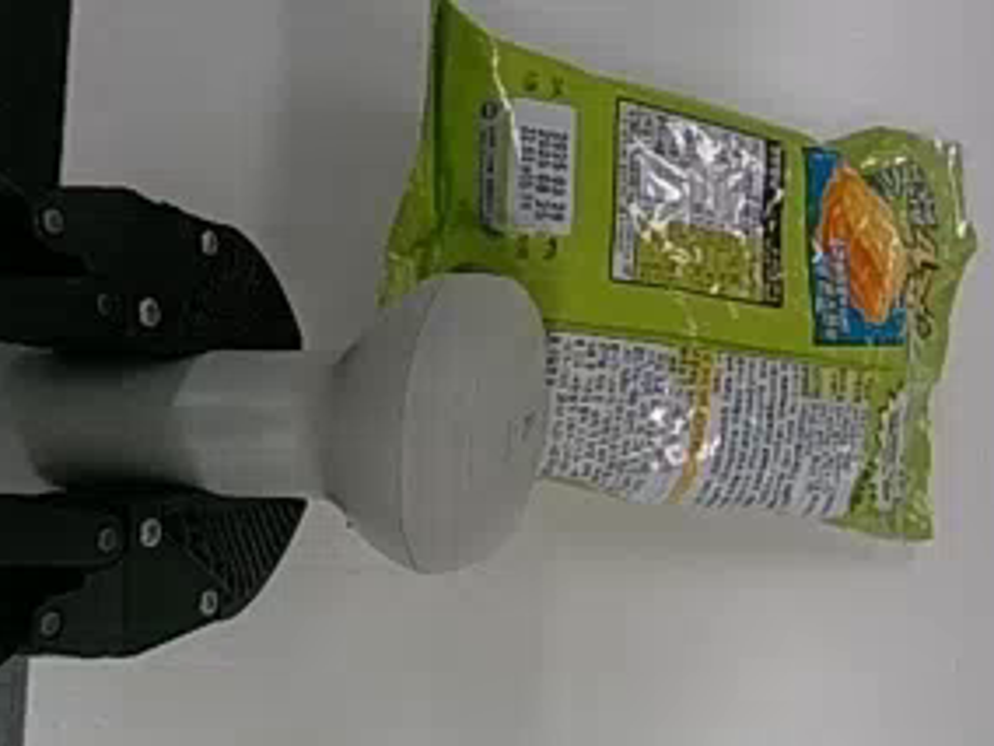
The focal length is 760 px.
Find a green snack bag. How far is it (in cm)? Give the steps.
Location: (736, 253)
Edge pixels: (638, 497), (713, 109)
Apparent span = √((713 - 638)² + (497 - 109)²) = 395 px
Actual span ≈ 13.1 cm
Distance = focal length · actual span / apparent span = 760 · 13.1 / 395 = 25.2 cm
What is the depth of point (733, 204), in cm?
25.2
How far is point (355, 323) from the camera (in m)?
0.259
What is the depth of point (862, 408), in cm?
27.7
